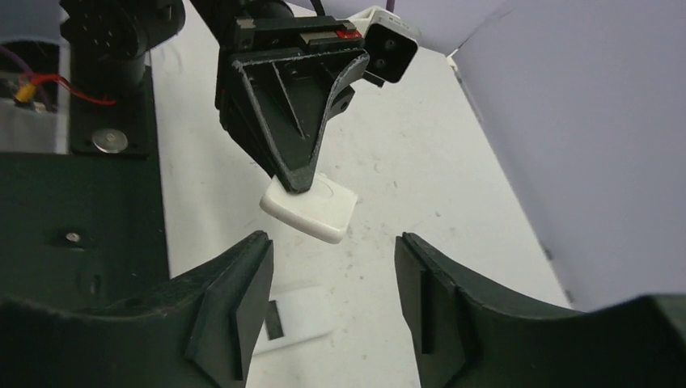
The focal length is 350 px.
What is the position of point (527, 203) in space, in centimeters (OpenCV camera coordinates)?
(42.2, 2.3, 79.1)

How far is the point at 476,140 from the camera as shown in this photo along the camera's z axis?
0.804 m

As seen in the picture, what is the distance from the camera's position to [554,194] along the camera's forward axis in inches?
29.25

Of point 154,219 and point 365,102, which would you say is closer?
point 154,219

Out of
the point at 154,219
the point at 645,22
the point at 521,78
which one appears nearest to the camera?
the point at 154,219

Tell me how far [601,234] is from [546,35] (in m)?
0.432

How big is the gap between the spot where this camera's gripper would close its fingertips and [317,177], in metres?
0.062

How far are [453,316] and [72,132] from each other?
403 mm

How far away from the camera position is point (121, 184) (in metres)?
0.351

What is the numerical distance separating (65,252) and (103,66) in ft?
0.600

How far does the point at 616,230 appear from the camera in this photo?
0.649 metres

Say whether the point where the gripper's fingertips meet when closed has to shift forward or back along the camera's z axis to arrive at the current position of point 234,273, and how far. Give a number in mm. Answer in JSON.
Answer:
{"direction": "back", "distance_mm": 51}

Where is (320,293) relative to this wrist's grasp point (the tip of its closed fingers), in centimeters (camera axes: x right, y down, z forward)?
(-1.9, 9.6, 24.9)

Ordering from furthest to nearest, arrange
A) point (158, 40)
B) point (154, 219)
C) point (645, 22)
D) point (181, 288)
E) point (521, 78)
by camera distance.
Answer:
point (521, 78) → point (645, 22) → point (154, 219) → point (158, 40) → point (181, 288)

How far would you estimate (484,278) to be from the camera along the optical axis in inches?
3.63

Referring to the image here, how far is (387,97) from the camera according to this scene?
0.690 metres

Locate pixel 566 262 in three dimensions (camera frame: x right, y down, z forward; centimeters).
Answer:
(47.0, 14.4, 72.4)

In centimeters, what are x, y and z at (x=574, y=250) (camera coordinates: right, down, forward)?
(47.8, 11.6, 71.0)

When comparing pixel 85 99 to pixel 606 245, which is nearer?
pixel 85 99

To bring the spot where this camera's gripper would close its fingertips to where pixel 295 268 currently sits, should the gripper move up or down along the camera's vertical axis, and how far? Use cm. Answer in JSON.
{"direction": "down", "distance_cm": 7.0}

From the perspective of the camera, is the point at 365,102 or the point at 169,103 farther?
the point at 365,102

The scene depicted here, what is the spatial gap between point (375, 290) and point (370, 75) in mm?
276

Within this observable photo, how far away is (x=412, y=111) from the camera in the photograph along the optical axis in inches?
28.13

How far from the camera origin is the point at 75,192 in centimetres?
32.4

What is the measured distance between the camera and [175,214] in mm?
366

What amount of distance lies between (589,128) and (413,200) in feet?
1.344

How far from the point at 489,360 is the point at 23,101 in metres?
0.447
